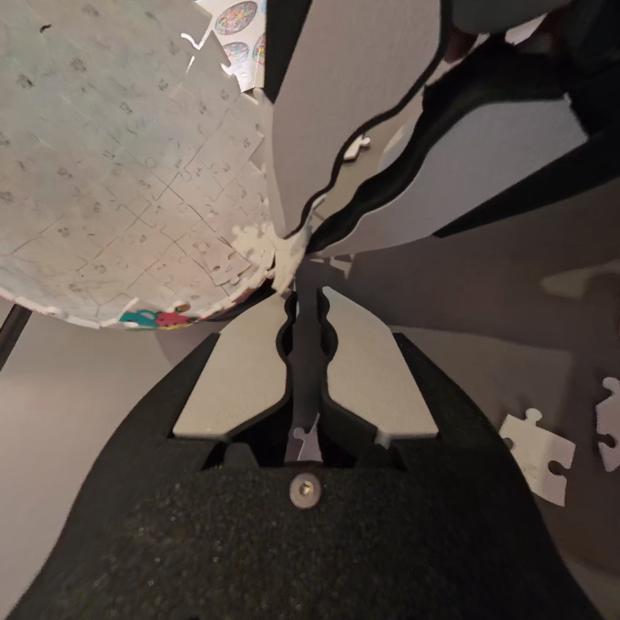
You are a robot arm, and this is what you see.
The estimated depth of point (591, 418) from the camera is 0.12 metres.
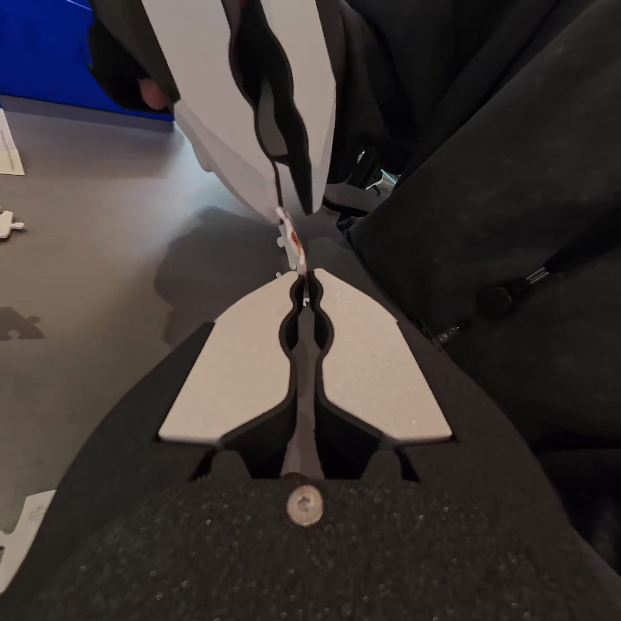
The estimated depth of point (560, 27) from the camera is 0.22 metres.
